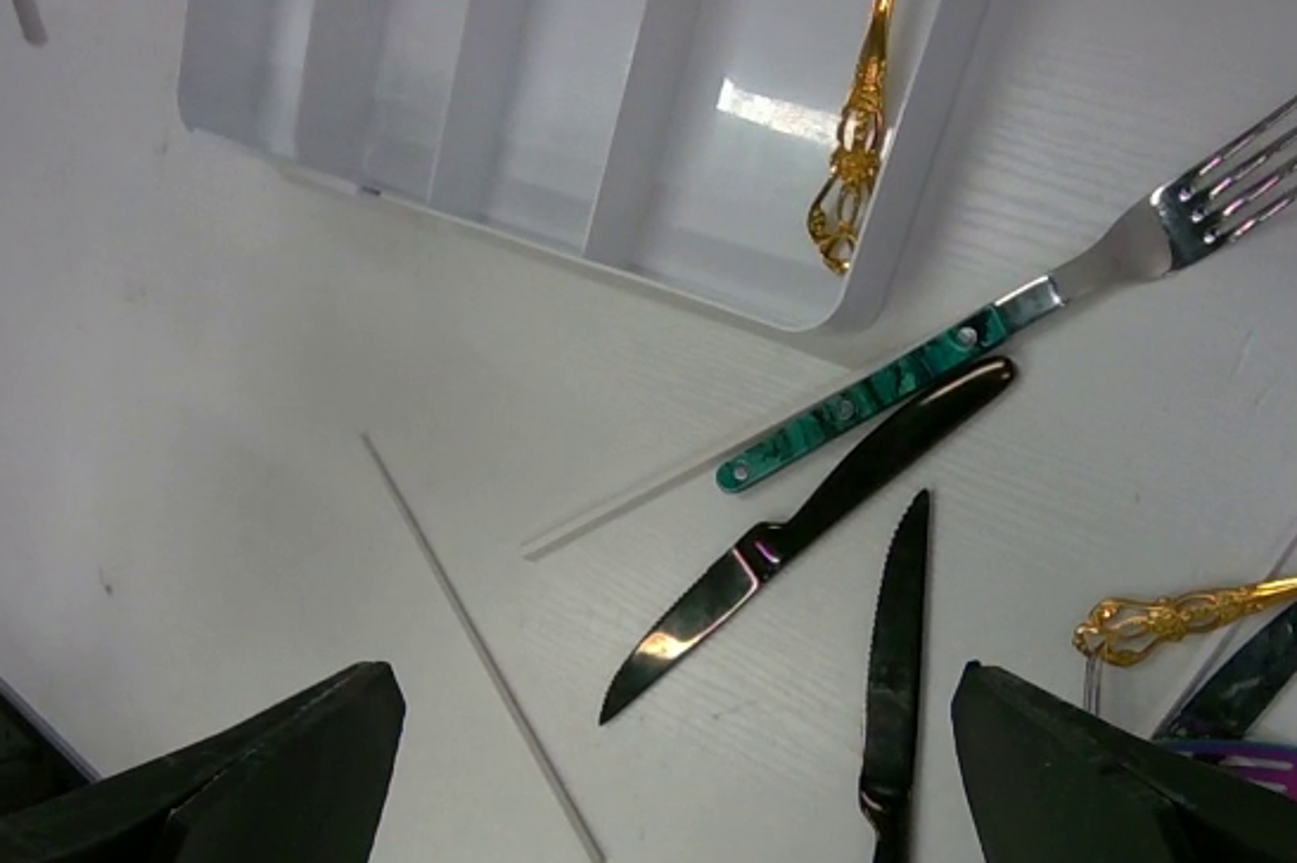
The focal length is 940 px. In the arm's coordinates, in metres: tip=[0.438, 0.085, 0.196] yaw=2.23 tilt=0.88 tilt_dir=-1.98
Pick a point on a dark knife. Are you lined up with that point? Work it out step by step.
Dark knife: pixel (966, 392)
Going straight down, the gripper lands at: (964, 558)
Offset right in the picture ~ 0.000 m
Offset up in the picture ~ 0.054 m
Picture right, in the arm's axes = (cos(yaw), sin(yaw)) = (cos(2.23), sin(2.23)) = (-0.612, 0.790)
Picture up, in the arm's axes = (-sin(yaw), cos(yaw)) = (-0.790, -0.612)
Move = offset right * picture right + offset up * picture up = 0.000 * (-0.612, 0.790) + 0.054 * (-0.790, -0.612) = (-0.043, -0.033) m
New position = tip + move = (0.438, 0.085) + (-0.043, -0.033) = (0.395, 0.052) m
Length of the move = sqrt((-0.043)**2 + (-0.033)**2) = 0.054 m
Lined up (within 0.02 m)? 0.054 >= 0.02, so no
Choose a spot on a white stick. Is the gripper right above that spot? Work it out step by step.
White stick: pixel (484, 657)
Going straight down, the gripper lands at: (964, 558)
Offset right in the picture ~ -0.216 m
Offset up in the picture ~ -0.059 m
Picture right, in the arm's axes = (cos(yaw), sin(yaw)) = (cos(2.23), sin(2.23)) = (-0.612, 0.790)
Picture up, in the arm's axes = (-sin(yaw), cos(yaw)) = (-0.790, -0.612)
Move = offset right * picture right + offset up * picture up = -0.216 * (-0.612, 0.790) + (-0.059) * (-0.790, -0.612) = (0.179, -0.135) m
New position = tip + move = (0.438, 0.085) + (0.179, -0.135) = (0.617, -0.050) m
Length of the move = sqrt(0.179**2 + (-0.135)**2) = 0.224 m
Lined up (within 0.02 m)? 0.224 >= 0.02, so no
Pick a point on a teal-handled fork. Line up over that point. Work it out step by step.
Teal-handled fork: pixel (1203, 212)
Going straight down, the gripper lands at: (964, 558)
Offset right in the picture ~ 0.065 m
Offset up in the picture ~ 0.103 m
Picture right, in the arm's axes = (cos(yaw), sin(yaw)) = (cos(2.23), sin(2.23)) = (-0.612, 0.790)
Picture up, in the arm's axes = (-sin(yaw), cos(yaw)) = (-0.790, -0.612)
Move = offset right * picture right + offset up * picture up = 0.065 * (-0.612, 0.790) + 0.103 * (-0.790, -0.612) = (-0.121, -0.012) m
New position = tip + move = (0.438, 0.085) + (-0.121, -0.012) = (0.317, 0.073) m
Length of the move = sqrt((-0.121)**2 + (-0.012)**2) = 0.122 m
Already lined up (within 0.02 m)? 0.122 >= 0.02, so no
